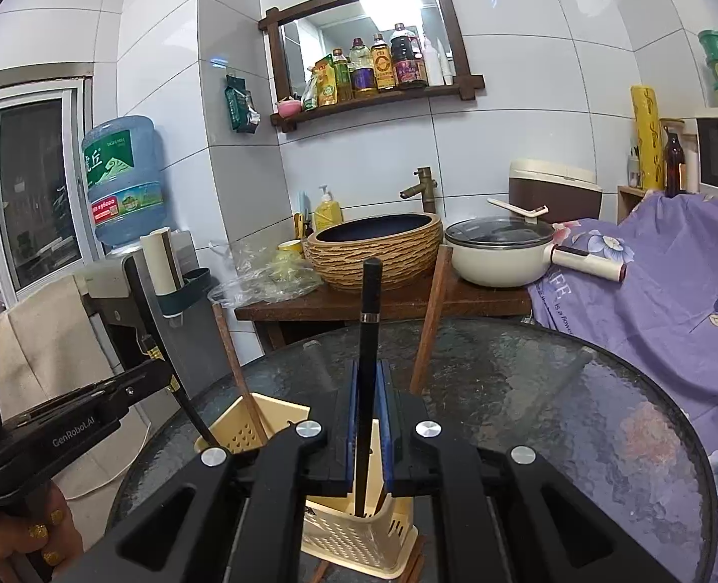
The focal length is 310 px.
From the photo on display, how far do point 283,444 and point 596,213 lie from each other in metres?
0.982

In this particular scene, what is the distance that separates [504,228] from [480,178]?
363 millimetres

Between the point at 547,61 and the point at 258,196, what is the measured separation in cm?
114.5

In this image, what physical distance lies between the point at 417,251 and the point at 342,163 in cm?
53.8

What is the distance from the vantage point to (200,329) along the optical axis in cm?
92.5

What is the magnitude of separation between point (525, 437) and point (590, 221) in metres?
0.660

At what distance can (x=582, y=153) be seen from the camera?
0.798 meters

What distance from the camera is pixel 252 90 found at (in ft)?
2.982

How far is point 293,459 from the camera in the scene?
0.064 metres

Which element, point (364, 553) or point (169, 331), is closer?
point (364, 553)

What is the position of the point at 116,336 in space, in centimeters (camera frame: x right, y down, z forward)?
(-82.8, 15.5, 80.9)

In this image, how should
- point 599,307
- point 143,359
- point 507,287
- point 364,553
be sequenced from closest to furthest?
point 364,553 < point 599,307 < point 507,287 < point 143,359

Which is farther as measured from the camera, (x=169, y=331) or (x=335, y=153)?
(x=335, y=153)

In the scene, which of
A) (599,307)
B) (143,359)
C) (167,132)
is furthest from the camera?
(143,359)

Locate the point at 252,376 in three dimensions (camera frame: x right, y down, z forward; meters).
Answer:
(-0.197, 0.156, 0.534)

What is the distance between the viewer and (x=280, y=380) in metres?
0.513

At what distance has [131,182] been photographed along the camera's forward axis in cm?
67.3

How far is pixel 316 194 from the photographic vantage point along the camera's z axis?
114.7 centimetres

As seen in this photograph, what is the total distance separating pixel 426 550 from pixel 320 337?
47.5cm

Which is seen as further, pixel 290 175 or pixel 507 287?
pixel 290 175

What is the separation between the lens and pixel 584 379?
351 millimetres

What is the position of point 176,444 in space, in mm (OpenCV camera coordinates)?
(-282, 236, 373)

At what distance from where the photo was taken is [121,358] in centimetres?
84.5
